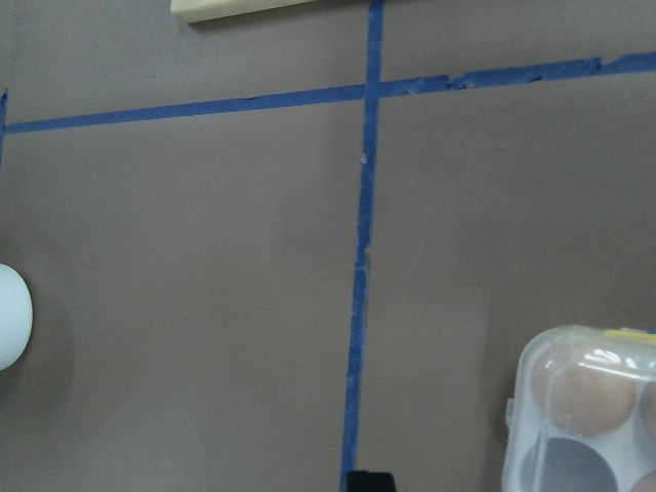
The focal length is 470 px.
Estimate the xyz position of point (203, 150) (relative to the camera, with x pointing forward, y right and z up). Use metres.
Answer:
(0.365, -0.097, 0.073)

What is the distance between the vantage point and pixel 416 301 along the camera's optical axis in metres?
0.288

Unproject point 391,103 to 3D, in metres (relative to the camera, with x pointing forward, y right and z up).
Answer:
(0.303, 0.040, 0.091)

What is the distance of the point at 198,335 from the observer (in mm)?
356

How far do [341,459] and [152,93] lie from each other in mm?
317

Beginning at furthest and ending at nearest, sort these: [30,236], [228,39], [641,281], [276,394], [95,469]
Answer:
[30,236]
[95,469]
[228,39]
[276,394]
[641,281]

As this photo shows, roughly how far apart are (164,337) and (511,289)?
0.257 meters

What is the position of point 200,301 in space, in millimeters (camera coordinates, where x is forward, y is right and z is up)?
(357, -97, -43)

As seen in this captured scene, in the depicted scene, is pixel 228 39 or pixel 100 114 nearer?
pixel 228 39

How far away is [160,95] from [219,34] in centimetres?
7.1

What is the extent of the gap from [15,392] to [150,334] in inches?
7.00

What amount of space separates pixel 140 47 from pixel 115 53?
0.099ft

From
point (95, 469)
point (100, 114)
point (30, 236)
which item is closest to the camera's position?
point (95, 469)

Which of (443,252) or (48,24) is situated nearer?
(443,252)

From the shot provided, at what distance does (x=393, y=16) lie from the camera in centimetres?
30.7

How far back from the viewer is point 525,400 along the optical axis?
9.12 inches

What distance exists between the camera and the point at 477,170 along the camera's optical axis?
0.278m

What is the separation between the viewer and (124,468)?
1.241 feet

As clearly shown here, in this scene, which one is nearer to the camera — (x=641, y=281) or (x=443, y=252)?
(x=641, y=281)

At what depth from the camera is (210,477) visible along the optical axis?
34.3 centimetres

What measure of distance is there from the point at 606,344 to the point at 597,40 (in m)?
0.163

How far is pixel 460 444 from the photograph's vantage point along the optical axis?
0.272 metres

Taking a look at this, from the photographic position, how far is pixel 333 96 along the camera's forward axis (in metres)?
0.321
